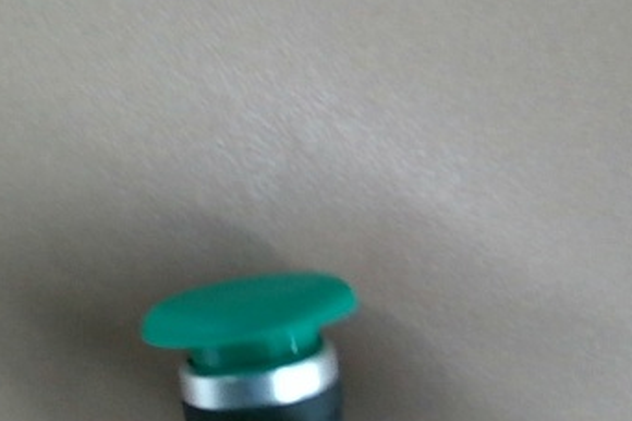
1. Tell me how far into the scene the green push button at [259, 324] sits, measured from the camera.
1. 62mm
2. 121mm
2
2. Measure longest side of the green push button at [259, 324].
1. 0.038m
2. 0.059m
1
